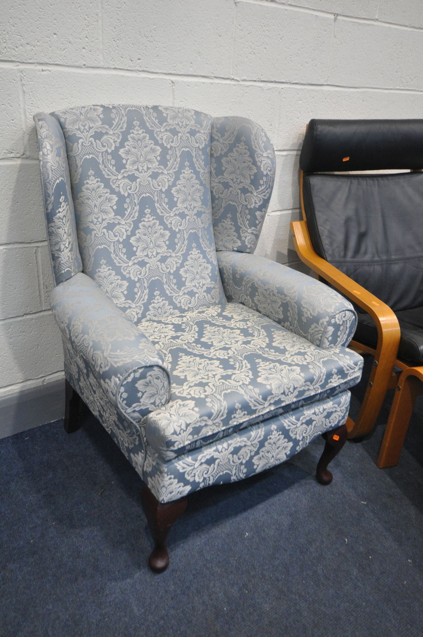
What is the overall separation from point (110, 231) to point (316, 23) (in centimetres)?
102

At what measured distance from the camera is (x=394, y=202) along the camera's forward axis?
1.70m

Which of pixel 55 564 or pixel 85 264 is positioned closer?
pixel 55 564

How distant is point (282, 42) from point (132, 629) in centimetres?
168

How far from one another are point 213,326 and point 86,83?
74 centimetres

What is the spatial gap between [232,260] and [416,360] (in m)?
0.60

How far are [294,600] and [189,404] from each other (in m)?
0.50

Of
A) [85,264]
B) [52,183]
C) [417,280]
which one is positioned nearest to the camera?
[52,183]

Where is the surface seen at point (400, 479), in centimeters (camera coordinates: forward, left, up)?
(133, -55, -47)

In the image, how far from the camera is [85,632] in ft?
3.00

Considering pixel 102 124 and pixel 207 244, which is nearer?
pixel 102 124

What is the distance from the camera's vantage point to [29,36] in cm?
111

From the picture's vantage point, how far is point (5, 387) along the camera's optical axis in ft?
4.66

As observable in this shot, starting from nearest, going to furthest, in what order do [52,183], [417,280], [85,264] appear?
1. [52,183]
2. [85,264]
3. [417,280]

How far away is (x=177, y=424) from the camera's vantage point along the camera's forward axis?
0.87 metres

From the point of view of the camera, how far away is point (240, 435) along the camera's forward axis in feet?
3.24

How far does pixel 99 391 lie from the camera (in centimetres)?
104

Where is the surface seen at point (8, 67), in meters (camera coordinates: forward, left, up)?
(1.12, 0.50, 0.61)

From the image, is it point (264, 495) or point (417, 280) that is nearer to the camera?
point (264, 495)

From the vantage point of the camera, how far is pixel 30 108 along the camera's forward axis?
3.86 ft

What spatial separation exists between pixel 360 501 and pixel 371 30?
1602mm

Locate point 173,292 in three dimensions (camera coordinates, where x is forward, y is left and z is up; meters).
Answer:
(1.35, 0.11, 0.08)

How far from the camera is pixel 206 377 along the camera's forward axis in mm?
1006
